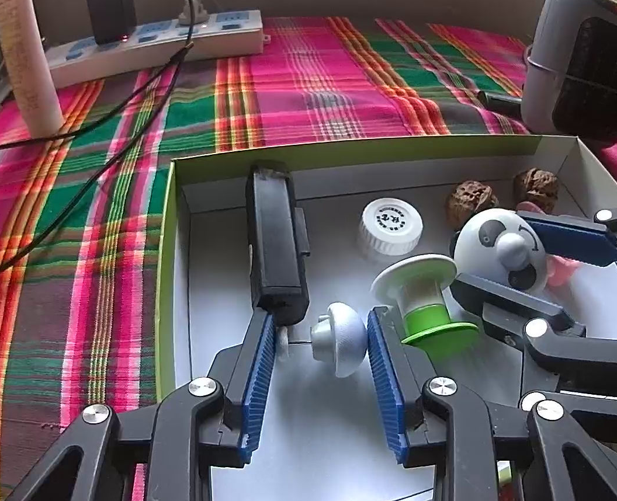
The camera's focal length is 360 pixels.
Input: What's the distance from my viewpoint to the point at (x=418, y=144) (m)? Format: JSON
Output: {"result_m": 0.163}
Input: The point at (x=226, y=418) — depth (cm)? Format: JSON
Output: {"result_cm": 7.4}
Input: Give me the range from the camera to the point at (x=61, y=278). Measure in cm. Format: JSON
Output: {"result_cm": 14.6}
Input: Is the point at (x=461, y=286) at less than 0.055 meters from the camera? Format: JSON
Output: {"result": false}
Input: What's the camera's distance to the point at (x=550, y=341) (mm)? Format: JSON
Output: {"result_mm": 89}
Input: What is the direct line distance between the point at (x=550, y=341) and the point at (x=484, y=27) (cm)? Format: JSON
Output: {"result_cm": 58.5}
